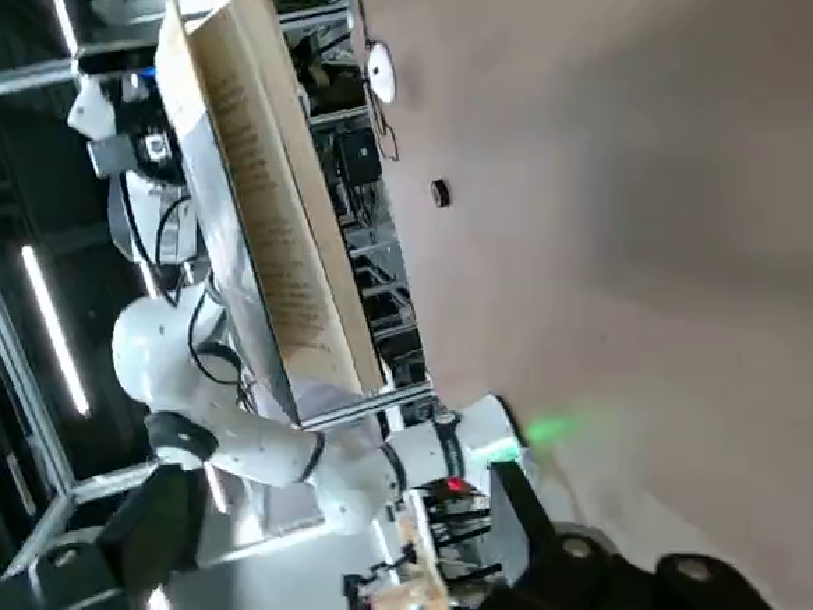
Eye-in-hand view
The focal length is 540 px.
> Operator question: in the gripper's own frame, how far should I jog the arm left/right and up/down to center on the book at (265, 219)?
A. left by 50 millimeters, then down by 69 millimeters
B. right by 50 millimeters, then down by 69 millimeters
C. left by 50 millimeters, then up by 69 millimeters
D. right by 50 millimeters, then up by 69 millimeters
C. left by 50 millimeters, then up by 69 millimeters
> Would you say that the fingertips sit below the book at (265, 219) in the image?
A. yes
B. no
A. yes
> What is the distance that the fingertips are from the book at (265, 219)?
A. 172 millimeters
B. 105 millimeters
A. 172 millimeters
